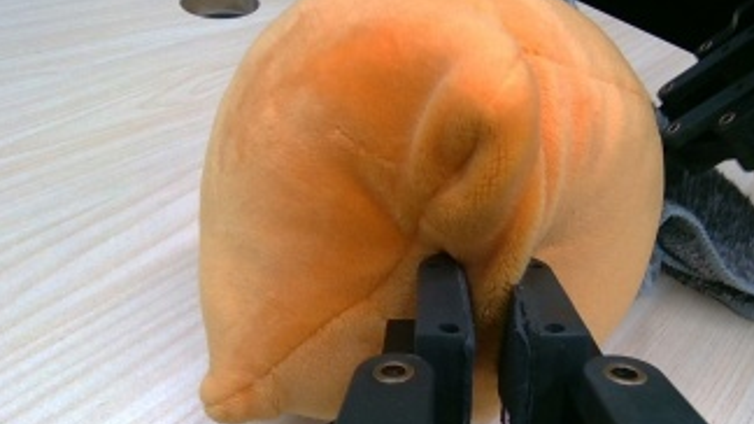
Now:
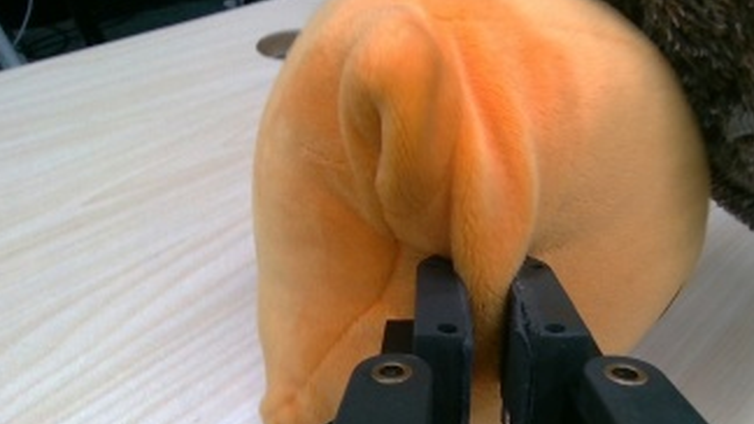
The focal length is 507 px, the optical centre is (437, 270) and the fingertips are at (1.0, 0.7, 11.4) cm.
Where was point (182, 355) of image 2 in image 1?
[86, 333]
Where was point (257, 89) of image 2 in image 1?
[178, 48]
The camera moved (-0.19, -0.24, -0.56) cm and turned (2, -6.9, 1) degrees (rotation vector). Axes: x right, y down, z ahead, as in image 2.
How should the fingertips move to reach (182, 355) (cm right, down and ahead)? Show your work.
Match in image 1: (86, 333)
Lens distortion: small, but the parallax is too slight for a reliable depth
Estimated depth: about 18.5 cm
Right of the camera = (x - centre x) * depth / focal length = (182 - 437) * 18.5 / 507 = -9.3 cm
Down from the camera = (y - centre y) * depth / focal length = (355 - 270) * 18.5 / 507 = 3.1 cm
From the fingertips = (right, down, depth) - fingertips = (-9.3, 3.1, 18.5) - (1.0, 0.7, 11.4) = (-10.3, 2.4, 7.1) cm
Between the fingers? no
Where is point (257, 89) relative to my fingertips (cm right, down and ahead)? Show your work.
Match in image 1: (178, 48)
Lens distortion: small
Corrected for the turn = (178, 48) rotated by (-2, 6.9, -1) degrees = (250, 83)
Disparity in x = 250 - 257 = -7 px, too small to triangulate
Estimated depth: about 31.7 cm
Right of the camera: about -11.4 cm
Down from the camera: about -11.4 cm
From the fingertips = (right, down, depth) - fingertips = (-11.4, -11.4, 31.7) - (1.0, 0.7, 11.4) = (-12.4, -12.1, 20.3) cm
Between the fingers? no
